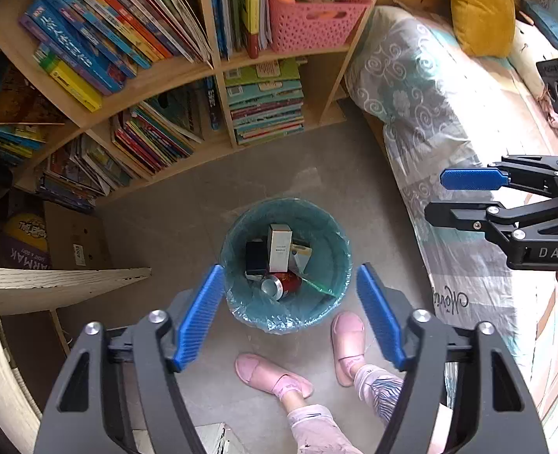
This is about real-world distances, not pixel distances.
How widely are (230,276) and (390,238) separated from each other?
21.40 inches

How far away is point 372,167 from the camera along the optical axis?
29.92 inches

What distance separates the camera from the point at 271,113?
1.993 feet

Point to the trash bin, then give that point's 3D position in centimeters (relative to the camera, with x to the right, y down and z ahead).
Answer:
(328, 240), at (10.3, 2.9, 49.5)

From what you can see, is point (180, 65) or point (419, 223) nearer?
point (180, 65)

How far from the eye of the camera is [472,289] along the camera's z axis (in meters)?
0.416

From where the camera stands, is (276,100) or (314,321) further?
(276,100)

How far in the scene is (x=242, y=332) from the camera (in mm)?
660

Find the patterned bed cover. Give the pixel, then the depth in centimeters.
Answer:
(418, 104), 40.8 centimeters

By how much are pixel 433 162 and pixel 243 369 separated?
0.736m

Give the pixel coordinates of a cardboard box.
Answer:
(76, 236)

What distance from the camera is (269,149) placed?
0.738m

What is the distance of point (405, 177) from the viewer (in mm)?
545

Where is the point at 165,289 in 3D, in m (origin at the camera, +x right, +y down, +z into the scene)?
(-0.341, 0.191, 0.652)

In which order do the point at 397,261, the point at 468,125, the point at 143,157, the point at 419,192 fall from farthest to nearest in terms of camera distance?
the point at 397,261 → the point at 143,157 → the point at 419,192 → the point at 468,125

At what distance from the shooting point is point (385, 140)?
1.898 feet

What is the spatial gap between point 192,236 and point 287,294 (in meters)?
0.328

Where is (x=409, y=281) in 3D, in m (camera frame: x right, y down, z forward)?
(0.434, 0.190, 0.712)

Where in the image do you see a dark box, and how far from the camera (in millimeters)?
(255, 258), 583 millimeters

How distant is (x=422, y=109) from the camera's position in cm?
40.2

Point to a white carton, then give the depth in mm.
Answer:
(279, 250), 563 mm

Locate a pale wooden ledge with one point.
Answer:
[62,283]

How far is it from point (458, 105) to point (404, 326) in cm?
47.0
